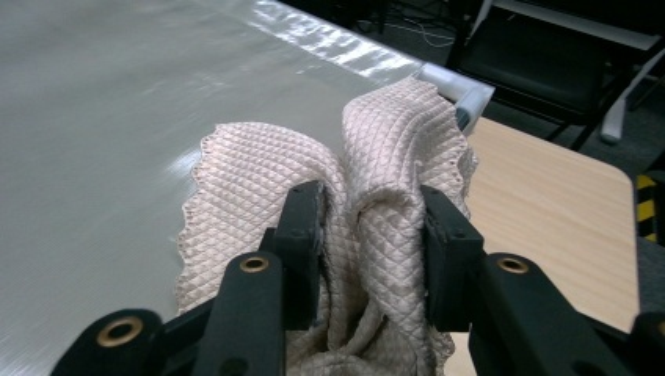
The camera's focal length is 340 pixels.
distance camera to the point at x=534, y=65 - 976 millimetres
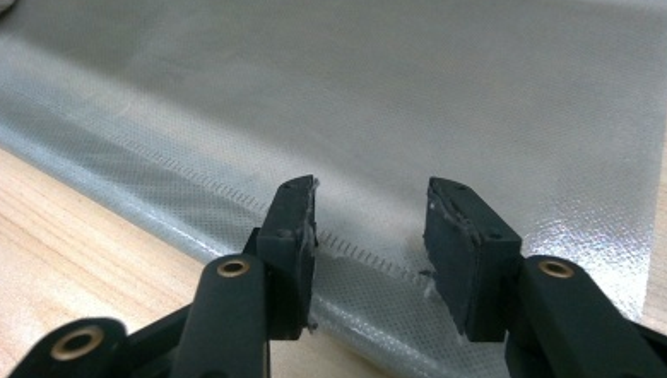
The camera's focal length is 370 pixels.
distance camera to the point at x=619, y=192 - 100 millimetres
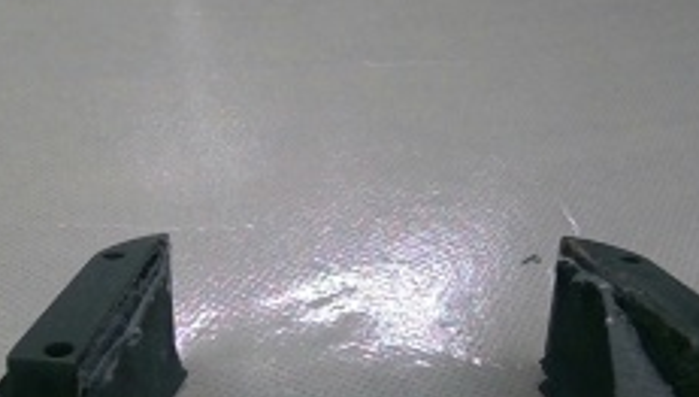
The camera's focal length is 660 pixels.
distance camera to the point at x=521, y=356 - 132 millimetres
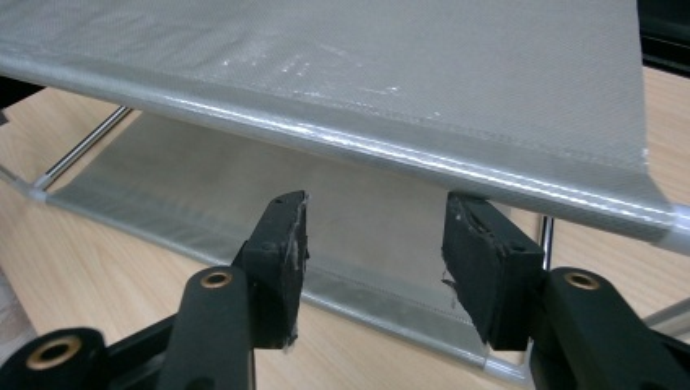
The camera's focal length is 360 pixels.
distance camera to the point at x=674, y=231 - 85 millimetres
